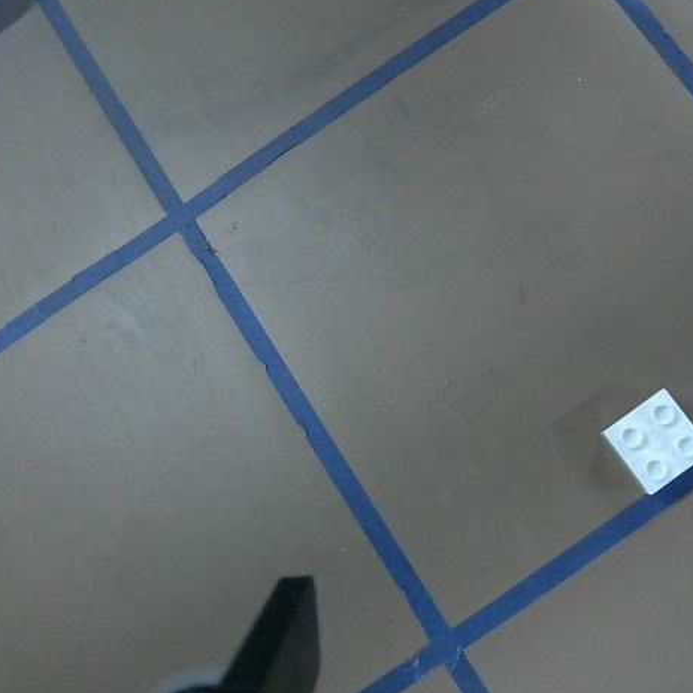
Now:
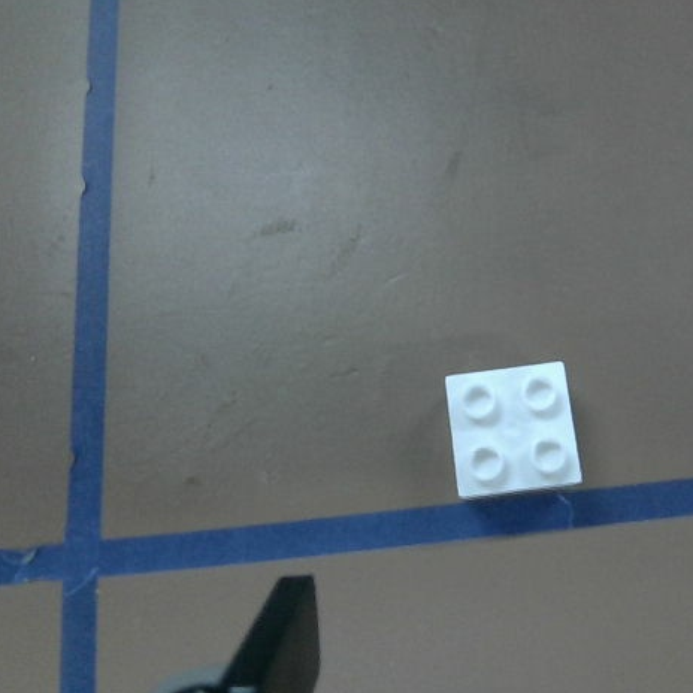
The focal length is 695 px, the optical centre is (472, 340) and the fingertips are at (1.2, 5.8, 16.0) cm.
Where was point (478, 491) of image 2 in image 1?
[659, 486]
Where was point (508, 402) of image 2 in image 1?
[647, 428]
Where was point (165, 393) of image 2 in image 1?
[434, 526]
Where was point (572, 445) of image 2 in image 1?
out of view
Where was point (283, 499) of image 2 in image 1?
[542, 548]
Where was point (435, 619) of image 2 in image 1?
[667, 568]
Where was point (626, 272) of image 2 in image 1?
[662, 306]
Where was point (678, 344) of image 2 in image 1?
out of view
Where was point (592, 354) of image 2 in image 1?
[672, 369]
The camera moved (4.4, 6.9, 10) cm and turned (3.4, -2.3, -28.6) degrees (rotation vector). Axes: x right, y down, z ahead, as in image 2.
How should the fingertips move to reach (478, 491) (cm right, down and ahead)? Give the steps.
Same point in image 1: (659, 486)
Lens distortion: small
Corrected for the turn = (659, 486) rotated by (-3.4, 2.3, 28.6) degrees = (586, 611)
Parallax in y = 611 − 491 = 120 px
Pixels from centre = 611 − 340 = 271 px
Depth = (focal length × move down − pixels from centre × move ahead) / parallax = (695 × 6.9 − 271 × 10) / 120 = (4795.5 − 2710) / 120 = 2085.5 / 120 = 17.4 cm
Right of the camera = (x − centre x) × depth / focal length = (478 − 472) × 17.4 / 695 = 0.2 cm
Down from the camera = (y − centre y) × depth / focal length = (491 − 340) × 17.4 / 695 = 3.8 cm
Offset = (right, down, depth) − fingertips = (0.2, 3.8, 17.4) − (1.2, 5.8, 16.0) = (-1.0, -2.0, 1.4) cm
Is that point where the fingertips would close? no
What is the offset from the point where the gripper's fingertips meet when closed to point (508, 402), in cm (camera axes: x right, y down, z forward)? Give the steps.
Same point in image 1: (647, 428)
Lens distortion: small
Corrected for the turn = (647, 428) rotated by (-3.4, 2.3, 28.6) degrees = (603, 552)
Parallax in y = 552 − 402 = 150 px
Pixels from centre = 552 − 340 = 212 px
Depth = (focal length × move down − pixels from centre × move ahead) / parallax = (695 × 6.9 − 212 × 10) / 150 = (4795.5 − 2120) / 150 = 2675.5 / 150 = 17.8 cm
Right of the camera = (x − centre x) × depth / focal length = (508 − 472) × 17.8 / 695 = 0.9 cm
Down from the camera = (y − centre y) × depth / focal length = (402 − 340) × 17.8 / 695 = 1.6 cm
Offset = (right, down, depth) − fingertips = (0.9, 1.6, 17.8) − (1.2, 5.8, 16.0) = (-0.3, -4.2, 1.8) cm
Is that point where the fingertips would close? no
